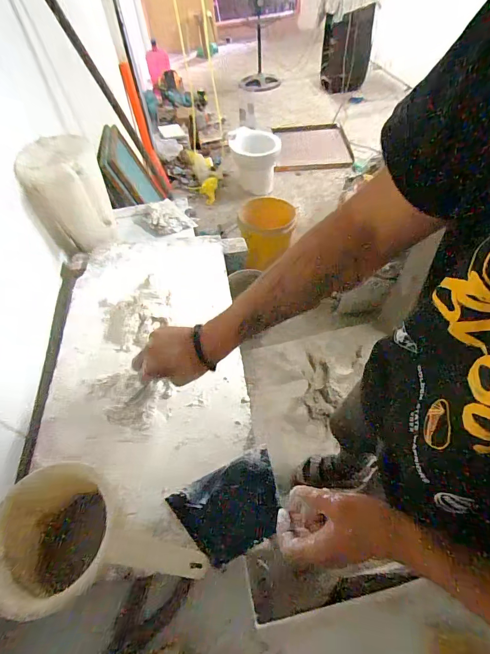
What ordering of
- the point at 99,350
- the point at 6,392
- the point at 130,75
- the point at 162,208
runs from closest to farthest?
1. the point at 99,350
2. the point at 162,208
3. the point at 6,392
4. the point at 130,75

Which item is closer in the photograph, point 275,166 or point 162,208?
point 162,208

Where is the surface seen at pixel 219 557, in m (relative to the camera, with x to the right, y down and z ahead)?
(-0.028, 0.259, 0.372)

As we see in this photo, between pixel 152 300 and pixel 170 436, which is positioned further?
pixel 152 300

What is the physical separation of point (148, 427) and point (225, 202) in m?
2.11

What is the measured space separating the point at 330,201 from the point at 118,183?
58.73 inches

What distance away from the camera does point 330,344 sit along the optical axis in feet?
4.93

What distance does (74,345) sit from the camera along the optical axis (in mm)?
553

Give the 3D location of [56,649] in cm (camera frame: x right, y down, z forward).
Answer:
(-20.1, 34.3, 35.1)

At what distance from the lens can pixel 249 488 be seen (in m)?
0.43

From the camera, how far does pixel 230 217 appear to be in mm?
2270

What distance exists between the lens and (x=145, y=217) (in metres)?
0.85

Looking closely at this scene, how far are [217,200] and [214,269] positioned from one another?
1.84m

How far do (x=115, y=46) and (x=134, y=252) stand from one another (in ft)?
5.67

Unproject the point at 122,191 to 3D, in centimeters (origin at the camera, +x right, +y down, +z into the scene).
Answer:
(-44.2, -48.5, 118.7)

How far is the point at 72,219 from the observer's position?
0.69 metres

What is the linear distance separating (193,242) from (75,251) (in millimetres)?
269

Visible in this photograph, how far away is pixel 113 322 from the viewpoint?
1.895 feet

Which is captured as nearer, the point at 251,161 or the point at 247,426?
the point at 247,426

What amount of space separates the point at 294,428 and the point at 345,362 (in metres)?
0.38

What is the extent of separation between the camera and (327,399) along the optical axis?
1.31 meters

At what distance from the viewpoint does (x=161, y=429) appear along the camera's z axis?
0.47m

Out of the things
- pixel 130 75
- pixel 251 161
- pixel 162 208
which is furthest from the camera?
pixel 251 161
